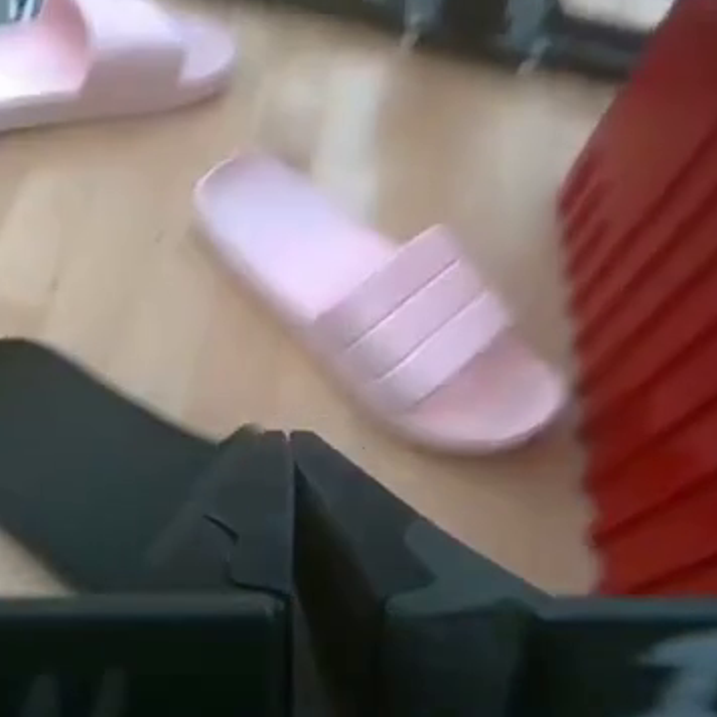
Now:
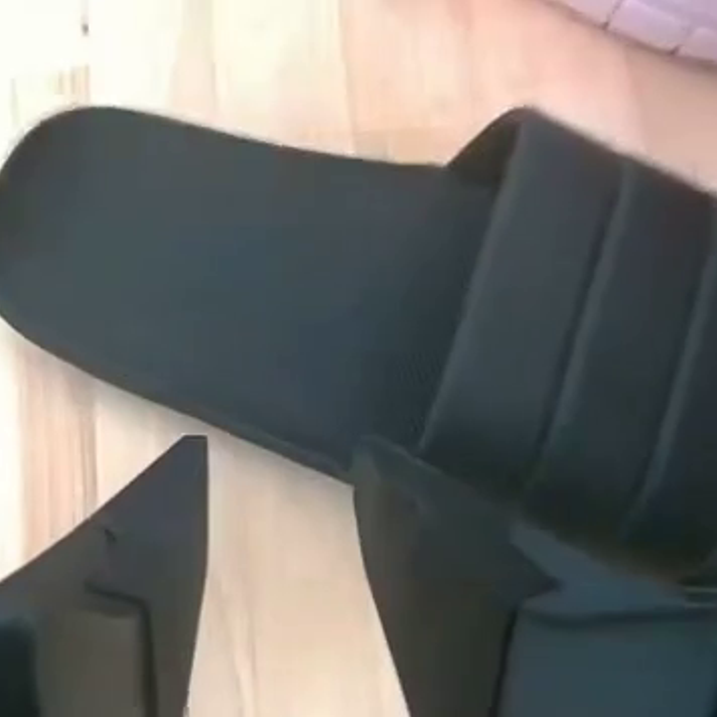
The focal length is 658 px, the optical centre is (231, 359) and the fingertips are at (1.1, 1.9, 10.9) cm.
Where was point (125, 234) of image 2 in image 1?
[22, 421]
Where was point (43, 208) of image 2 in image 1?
out of view
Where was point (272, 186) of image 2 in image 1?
[115, 423]
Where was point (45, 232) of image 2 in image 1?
out of view
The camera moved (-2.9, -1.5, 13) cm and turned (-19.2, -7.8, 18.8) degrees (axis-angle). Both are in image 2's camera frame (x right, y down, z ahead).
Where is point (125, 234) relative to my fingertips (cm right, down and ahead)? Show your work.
Same point in image 1: (22, 421)
Lens distortion: small, but there's too little parallax to triangulate reliably
Estimated depth ≈ 19.4 cm
Right of the camera = (x - centre x) · depth / focal length = (125 - 231) · 19.4 / 658 = -3.1 cm
Down from the camera = (y - centre y) · depth / focal length = (234 - 359) · 19.4 / 658 = -3.7 cm
Offset = (right, down, depth) - fingertips = (-3.1, -3.7, 19.4) - (1.1, 1.9, 10.9) = (-4.2, -5.6, 8.5) cm
Between the fingers? no
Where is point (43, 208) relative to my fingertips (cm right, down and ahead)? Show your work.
Same point in image 1: out of view, so can't triangulate
Estimated depth ≈ 19.6 cm
Right of the camera = (x - centre x) · depth / focal length = (43 - 231) · 19.6 / 658 = -5.6 cm
Down from the camera = (y - centre y) · depth / focal length = (208 - 359) · 19.6 / 658 = -4.5 cm
Offset = (right, down, depth) - fingertips = (-5.6, -4.5, 19.6) - (1.1, 1.9, 10.9) = (-6.7, -6.4, 8.7) cm
Between the fingers? no
